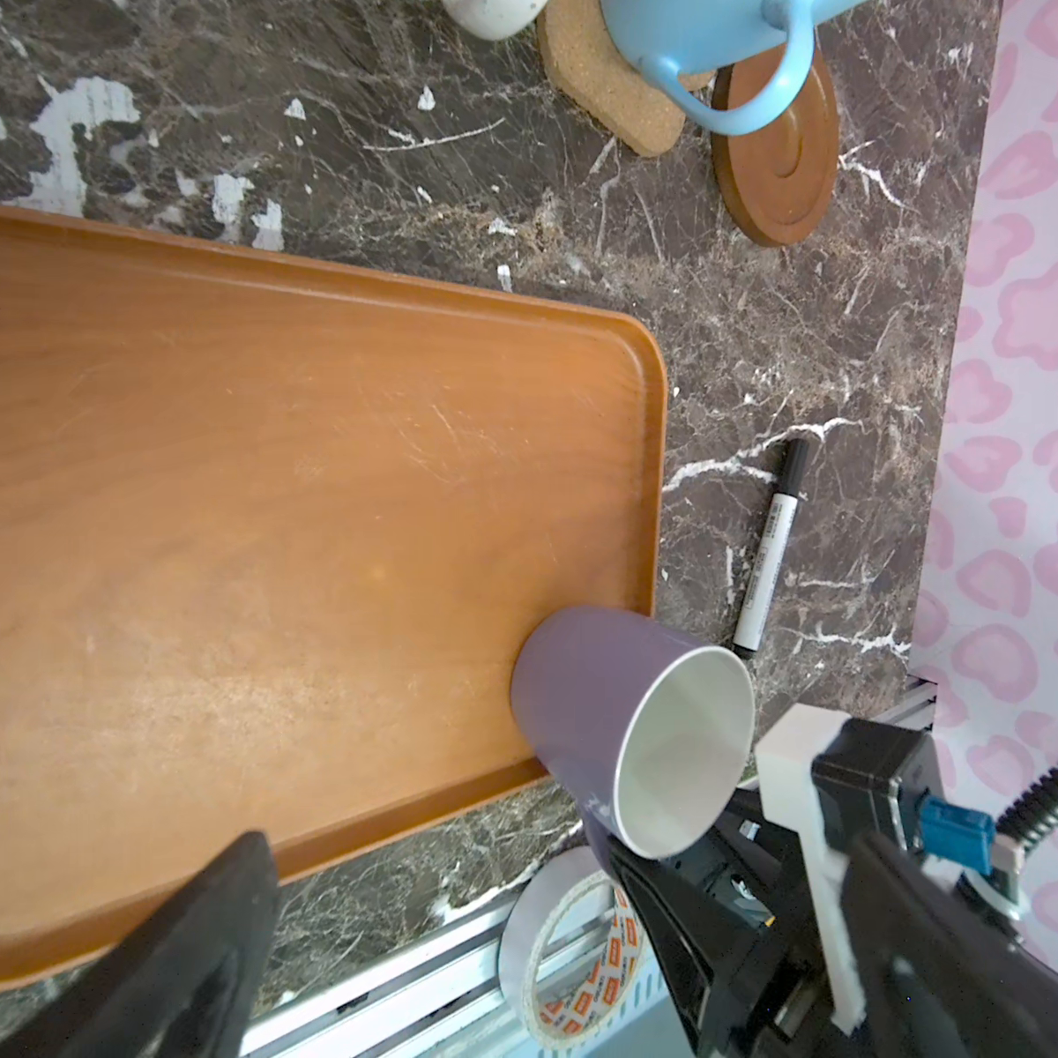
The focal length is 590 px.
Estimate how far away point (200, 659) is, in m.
0.22
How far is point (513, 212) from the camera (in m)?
0.27
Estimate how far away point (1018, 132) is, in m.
0.55
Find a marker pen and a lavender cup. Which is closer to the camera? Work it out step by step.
Marker pen: at (768, 549), depth: about 40.0 cm
Lavender cup: at (590, 715), depth: about 24.2 cm
Compare the depths: 24.2 < 40.0
Answer: lavender cup
